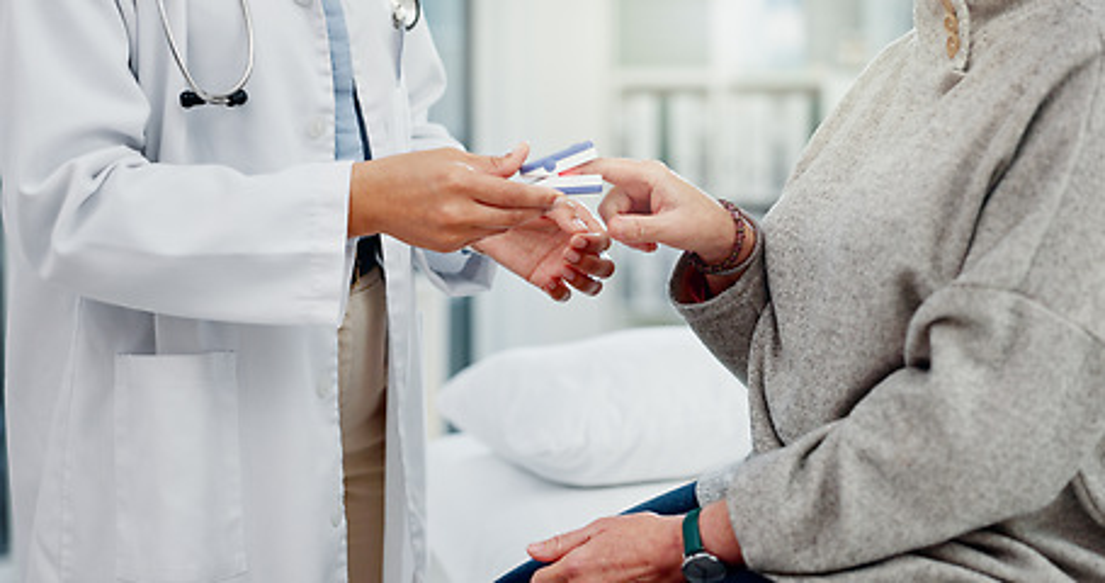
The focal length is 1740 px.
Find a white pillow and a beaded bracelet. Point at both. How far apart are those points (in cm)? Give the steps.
White pillow: pixel (605, 409), depth: about 209.2 cm
Beaded bracelet: pixel (734, 253), depth: about 151.1 cm
Difference across the image: about 19.7 cm
Depth difference = 209.2 - 151.1 = 58.1 cm
Distance = sqrt(difference across the image^2 + depth difference^2) = sqrt(19.7^2 + 58.1^2) = 61.3 cm
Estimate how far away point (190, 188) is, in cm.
140.4
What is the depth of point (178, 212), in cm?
140.2
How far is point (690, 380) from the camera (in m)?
2.176
